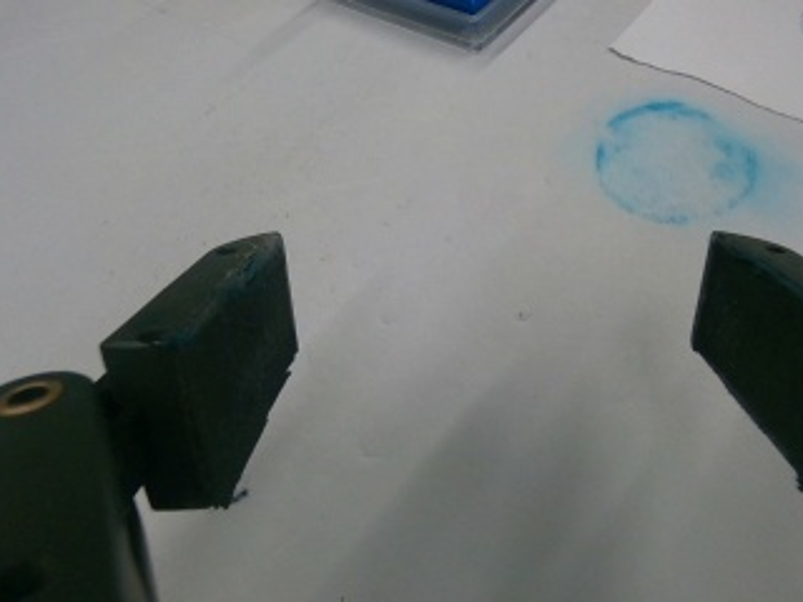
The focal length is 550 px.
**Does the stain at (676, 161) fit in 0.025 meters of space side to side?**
no

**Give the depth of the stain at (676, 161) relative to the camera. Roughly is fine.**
about 6 inches

